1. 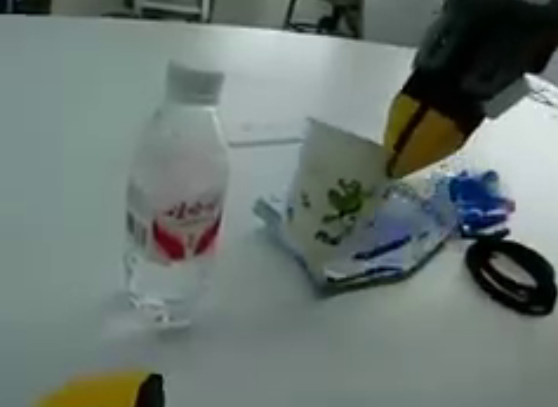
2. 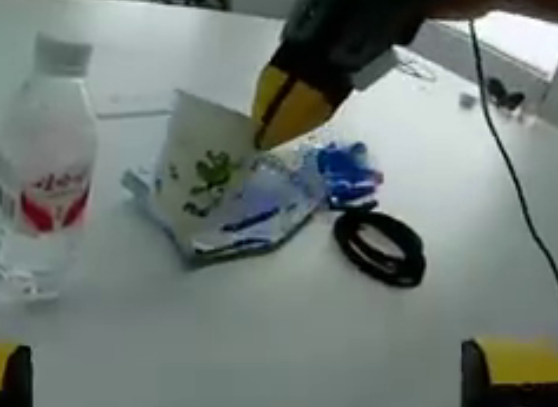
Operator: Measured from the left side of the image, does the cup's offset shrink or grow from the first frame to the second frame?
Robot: Shrink.
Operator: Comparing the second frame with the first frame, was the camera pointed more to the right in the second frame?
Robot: Yes.
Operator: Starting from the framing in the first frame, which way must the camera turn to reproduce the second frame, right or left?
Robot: Right.
